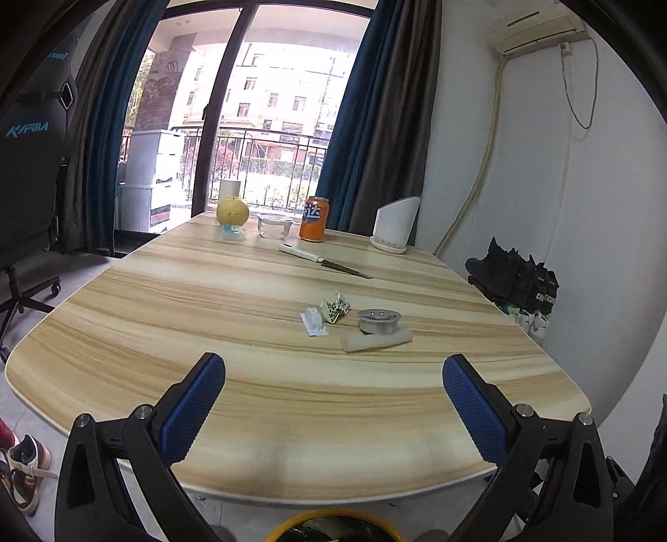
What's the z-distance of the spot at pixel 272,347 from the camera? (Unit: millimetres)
About 252 mm.
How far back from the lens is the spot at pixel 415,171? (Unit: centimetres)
About 131.8 cm.
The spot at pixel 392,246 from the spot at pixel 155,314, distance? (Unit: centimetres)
About 61.8 cm.
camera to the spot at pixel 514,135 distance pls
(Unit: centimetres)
About 108.7 cm.
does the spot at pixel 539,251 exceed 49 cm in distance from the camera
Yes.
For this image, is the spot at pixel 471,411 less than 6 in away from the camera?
Yes.
